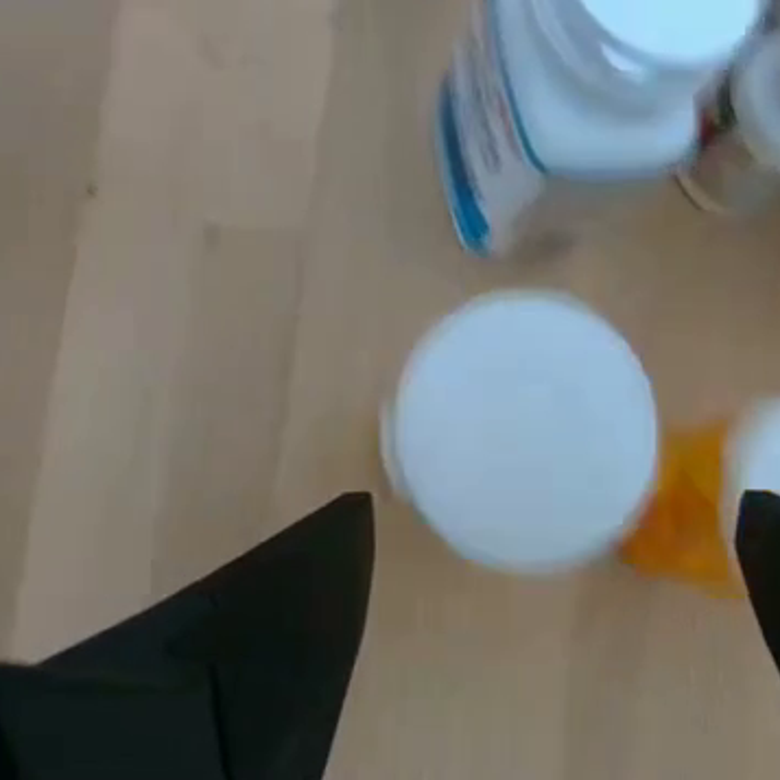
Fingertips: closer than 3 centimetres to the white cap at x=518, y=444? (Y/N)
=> Y
